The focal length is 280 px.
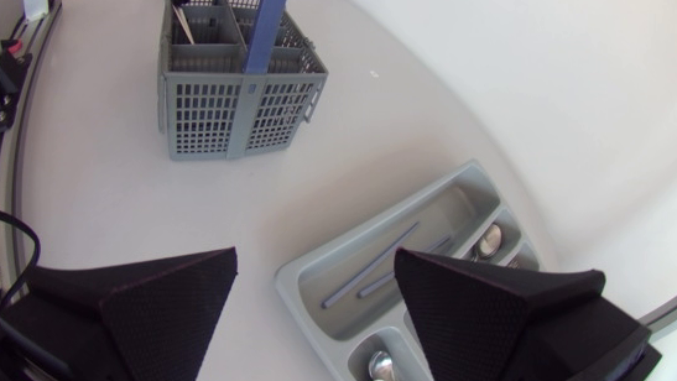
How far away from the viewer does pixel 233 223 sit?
0.851 feet

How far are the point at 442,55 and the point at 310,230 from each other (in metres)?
0.66

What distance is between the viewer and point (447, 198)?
1.370 ft

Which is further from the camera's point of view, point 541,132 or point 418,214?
point 541,132

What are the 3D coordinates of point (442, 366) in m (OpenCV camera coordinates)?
(0.033, 0.055, 0.071)

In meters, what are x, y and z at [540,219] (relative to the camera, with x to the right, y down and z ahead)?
(0.502, 0.075, 0.565)

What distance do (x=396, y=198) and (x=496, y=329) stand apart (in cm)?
32.6

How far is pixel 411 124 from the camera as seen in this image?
0.50 m

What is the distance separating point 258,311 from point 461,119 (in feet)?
1.97

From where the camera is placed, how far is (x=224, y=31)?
283mm

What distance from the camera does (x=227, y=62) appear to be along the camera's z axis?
25.2 centimetres

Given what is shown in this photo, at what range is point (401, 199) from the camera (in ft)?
1.24

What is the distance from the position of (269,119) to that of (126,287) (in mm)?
249

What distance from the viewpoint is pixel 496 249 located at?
0.38 metres

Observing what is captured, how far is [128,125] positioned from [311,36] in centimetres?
42.1

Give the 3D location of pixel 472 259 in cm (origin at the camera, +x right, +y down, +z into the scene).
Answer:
(19.4, 9.9, 36.6)

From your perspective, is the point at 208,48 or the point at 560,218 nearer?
the point at 208,48

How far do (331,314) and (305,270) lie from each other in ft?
0.19

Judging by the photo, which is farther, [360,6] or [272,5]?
[360,6]

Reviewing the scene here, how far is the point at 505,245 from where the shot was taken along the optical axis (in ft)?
1.25

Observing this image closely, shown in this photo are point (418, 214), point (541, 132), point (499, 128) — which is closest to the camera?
point (418, 214)

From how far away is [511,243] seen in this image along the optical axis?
37.2 cm

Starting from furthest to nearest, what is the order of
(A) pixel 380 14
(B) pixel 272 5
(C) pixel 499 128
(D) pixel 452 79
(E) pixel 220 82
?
(A) pixel 380 14 → (D) pixel 452 79 → (C) pixel 499 128 → (E) pixel 220 82 → (B) pixel 272 5
